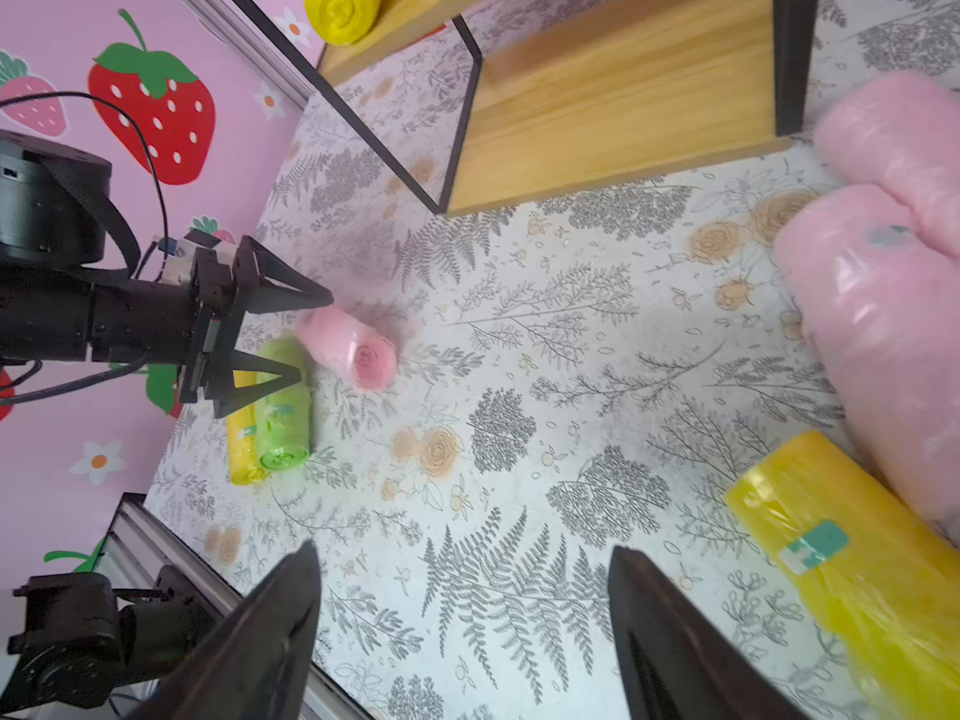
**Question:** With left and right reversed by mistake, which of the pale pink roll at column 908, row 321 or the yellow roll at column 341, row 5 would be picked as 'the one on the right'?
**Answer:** the yellow roll

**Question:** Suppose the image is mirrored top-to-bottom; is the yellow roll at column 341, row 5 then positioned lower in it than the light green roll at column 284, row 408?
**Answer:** yes

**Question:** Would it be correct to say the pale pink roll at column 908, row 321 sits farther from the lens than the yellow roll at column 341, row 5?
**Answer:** no

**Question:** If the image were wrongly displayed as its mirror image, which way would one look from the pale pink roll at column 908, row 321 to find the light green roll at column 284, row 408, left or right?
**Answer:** right

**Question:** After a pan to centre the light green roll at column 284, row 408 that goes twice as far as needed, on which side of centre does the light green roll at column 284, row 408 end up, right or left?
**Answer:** right

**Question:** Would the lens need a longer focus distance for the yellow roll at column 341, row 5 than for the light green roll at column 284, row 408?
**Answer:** no

